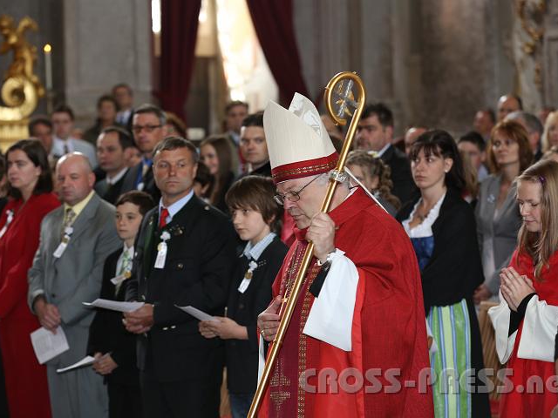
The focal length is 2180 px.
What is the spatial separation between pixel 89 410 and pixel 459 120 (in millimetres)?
15773

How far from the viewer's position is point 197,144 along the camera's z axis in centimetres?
2794

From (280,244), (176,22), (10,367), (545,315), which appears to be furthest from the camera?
(176,22)

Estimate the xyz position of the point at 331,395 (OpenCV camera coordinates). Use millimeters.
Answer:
(178, 633, 7367)

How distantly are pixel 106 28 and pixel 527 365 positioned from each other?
14.8m

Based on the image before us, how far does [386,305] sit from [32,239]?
6104 millimetres

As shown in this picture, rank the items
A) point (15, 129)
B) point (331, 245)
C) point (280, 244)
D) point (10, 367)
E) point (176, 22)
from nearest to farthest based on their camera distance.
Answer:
point (331, 245) → point (280, 244) → point (10, 367) → point (15, 129) → point (176, 22)

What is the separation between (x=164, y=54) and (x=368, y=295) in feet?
63.6

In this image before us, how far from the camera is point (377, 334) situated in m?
7.28

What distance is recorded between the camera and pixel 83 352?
12194 millimetres

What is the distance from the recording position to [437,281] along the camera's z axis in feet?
34.6

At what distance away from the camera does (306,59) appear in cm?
2903

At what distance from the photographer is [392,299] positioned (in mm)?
7282

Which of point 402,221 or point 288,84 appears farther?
point 288,84

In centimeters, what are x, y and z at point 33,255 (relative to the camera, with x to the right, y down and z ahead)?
(-147, 28, 1304)

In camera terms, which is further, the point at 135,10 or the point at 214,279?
the point at 135,10

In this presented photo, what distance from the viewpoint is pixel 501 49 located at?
2696 cm

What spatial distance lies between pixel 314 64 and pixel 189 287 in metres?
18.7

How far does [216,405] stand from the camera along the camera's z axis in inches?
417

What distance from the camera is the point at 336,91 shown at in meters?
7.66

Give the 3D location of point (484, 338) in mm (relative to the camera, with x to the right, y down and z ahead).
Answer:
(1239, 781, 13142)

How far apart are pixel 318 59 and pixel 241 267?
18.7m

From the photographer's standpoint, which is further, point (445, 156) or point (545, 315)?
point (445, 156)
